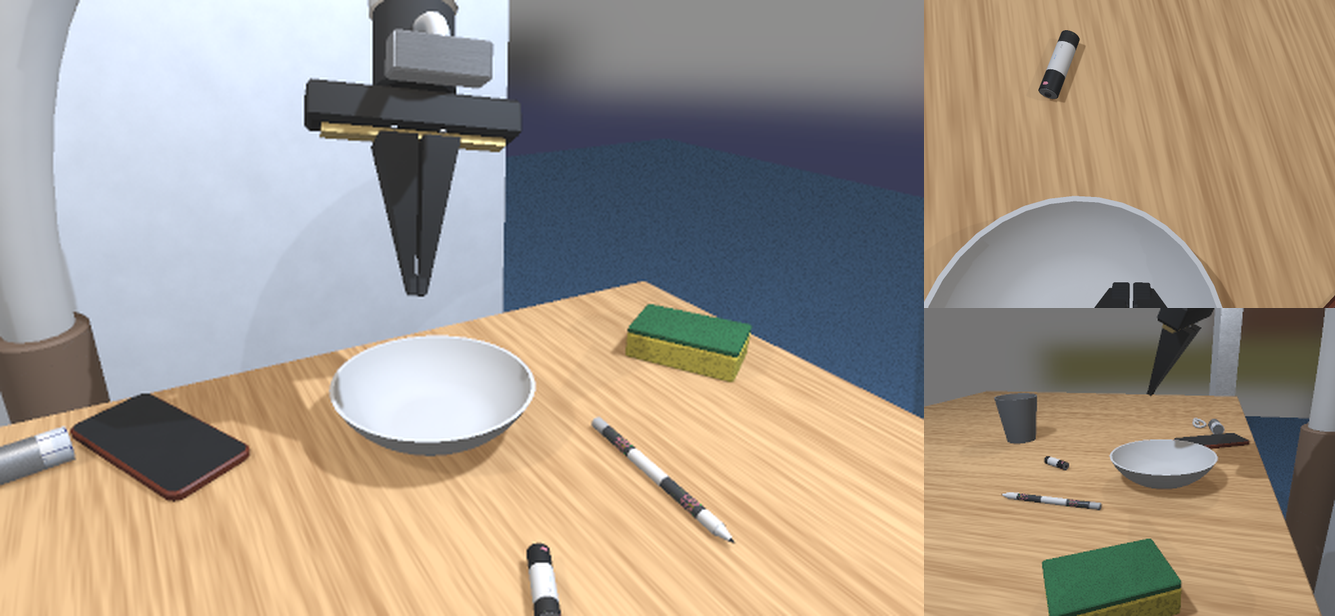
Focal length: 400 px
The estimated distance from the battery near [1058, 64] to the surface at [1148, 195] is 0.109 meters.
Relative to the camera, the battery near [1058, 64] sits at a depth of 0.280 meters.
From the viewpoint of this photo, the surface at [1327, 109] is 0.314 meters away.
The surface at [1246, 254] lies at roughly 0.268 meters from the camera.
Depth comparison of the surface at [1117, 280] and the surface at [1318, 73]: the farther is the surface at [1318, 73].
From where the picture was taken, the surface at [1269, 36] is about 0.330 meters away.
The depth of the surface at [940, 183] is 0.257 meters.
